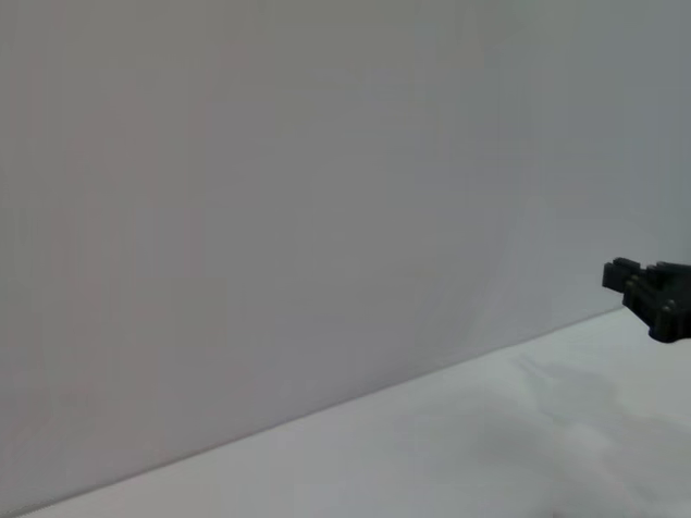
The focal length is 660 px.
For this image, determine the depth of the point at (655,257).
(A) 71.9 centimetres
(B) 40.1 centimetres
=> A
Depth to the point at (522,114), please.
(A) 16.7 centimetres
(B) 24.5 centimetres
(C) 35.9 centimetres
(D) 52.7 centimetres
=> D
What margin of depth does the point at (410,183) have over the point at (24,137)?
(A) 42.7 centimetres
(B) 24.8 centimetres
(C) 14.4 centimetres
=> C
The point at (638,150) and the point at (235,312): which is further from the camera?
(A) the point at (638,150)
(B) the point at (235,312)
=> A
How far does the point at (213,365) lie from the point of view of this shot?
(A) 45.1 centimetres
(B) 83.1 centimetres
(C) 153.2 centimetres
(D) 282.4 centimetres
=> A
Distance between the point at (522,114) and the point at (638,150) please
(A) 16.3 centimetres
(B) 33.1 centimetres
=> A
